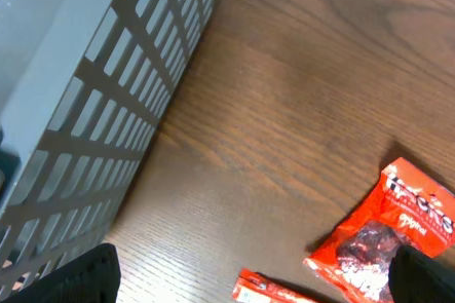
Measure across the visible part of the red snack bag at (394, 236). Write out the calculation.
True size: about 15.4 cm
Edges: (344, 295), (439, 185)
Size in the image = sqrt((439 - 344)^2 + (295 - 185)^2) = 145 px
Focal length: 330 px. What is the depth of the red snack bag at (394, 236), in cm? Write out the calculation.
Depth = focal length * true size / size in the image = 330 * 15.4 / 145 = 35.0 cm
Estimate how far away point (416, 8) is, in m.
0.408
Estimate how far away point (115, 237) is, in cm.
36.9
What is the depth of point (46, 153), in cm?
15.1
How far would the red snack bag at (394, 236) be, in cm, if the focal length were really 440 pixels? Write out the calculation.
Depth = focal length * true size / size in the image = 440 * 15.4 / 145 = 46.7 cm
